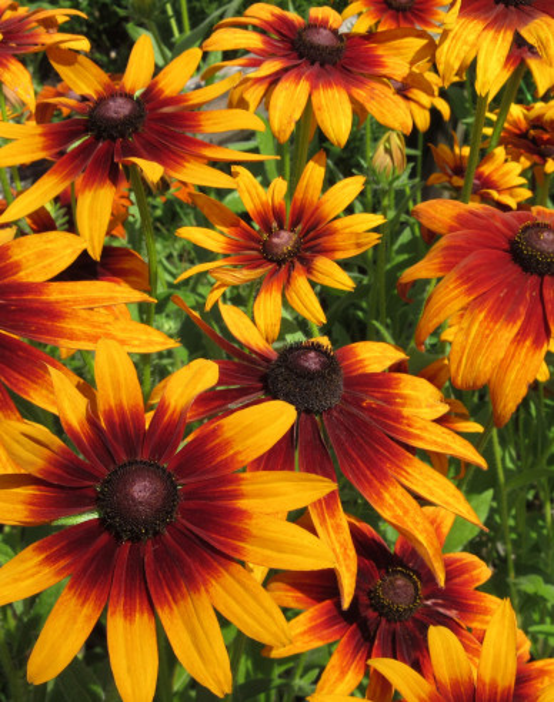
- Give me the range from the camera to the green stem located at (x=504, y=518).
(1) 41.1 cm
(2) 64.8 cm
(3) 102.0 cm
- 1
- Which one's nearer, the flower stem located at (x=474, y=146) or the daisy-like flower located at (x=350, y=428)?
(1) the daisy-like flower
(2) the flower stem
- 1
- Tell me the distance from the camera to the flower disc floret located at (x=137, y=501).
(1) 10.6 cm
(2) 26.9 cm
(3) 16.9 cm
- 2
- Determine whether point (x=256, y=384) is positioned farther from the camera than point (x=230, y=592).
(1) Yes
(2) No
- 1
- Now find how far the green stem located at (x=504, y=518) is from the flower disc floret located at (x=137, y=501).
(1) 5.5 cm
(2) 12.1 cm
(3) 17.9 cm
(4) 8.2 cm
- 3
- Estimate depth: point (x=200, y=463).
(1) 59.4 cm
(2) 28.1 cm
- 2
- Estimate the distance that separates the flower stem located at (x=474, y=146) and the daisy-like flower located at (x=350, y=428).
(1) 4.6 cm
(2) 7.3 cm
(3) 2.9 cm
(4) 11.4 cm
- 4
